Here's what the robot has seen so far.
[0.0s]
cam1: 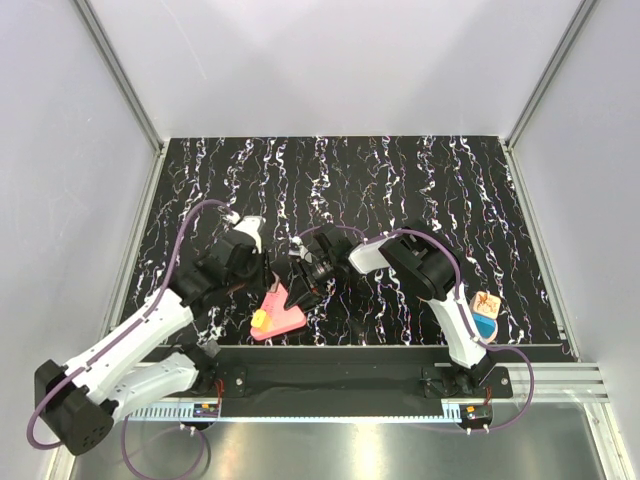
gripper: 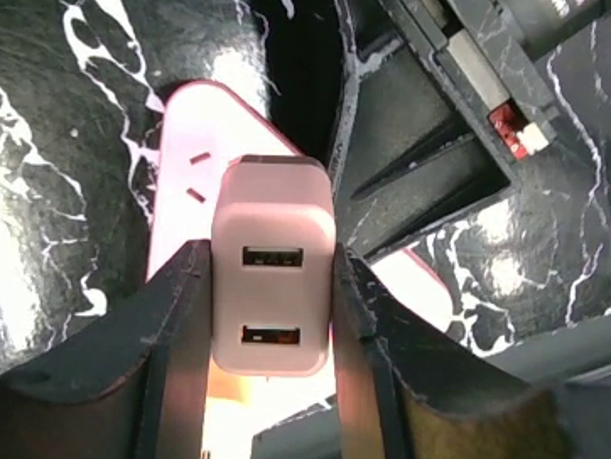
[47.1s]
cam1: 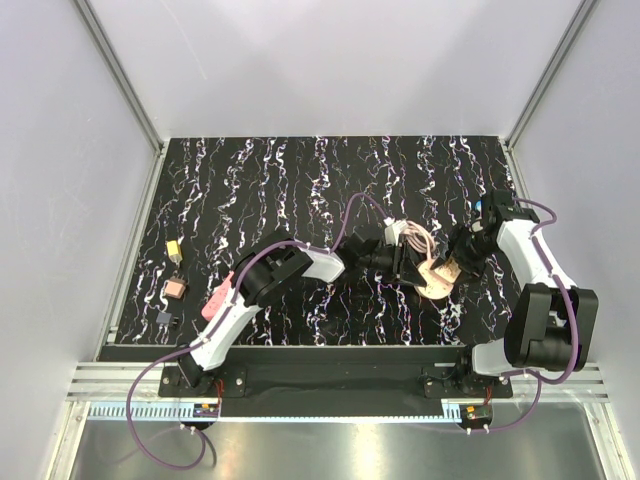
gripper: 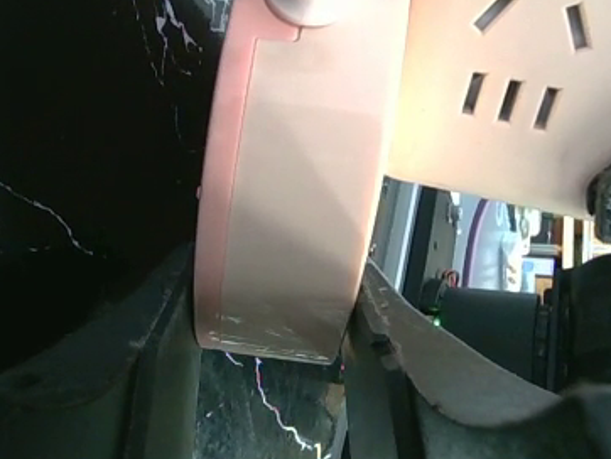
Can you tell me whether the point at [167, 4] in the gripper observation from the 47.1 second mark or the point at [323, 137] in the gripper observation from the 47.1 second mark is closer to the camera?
The point at [323, 137] in the gripper observation from the 47.1 second mark.
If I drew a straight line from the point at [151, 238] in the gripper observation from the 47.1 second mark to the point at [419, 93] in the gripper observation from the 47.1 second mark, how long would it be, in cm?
7.3 cm.
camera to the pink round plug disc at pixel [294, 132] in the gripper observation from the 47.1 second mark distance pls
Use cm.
10.2 cm.
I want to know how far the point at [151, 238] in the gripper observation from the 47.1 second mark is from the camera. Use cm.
15.4 cm.
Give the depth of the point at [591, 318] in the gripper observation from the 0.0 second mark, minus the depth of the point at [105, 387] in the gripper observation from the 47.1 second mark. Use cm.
27.0 cm.
